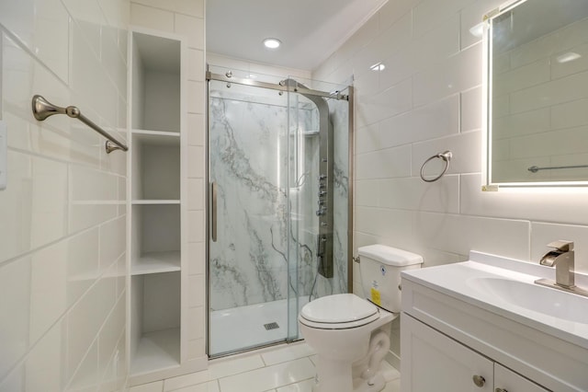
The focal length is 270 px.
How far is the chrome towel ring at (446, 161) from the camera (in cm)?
133.4
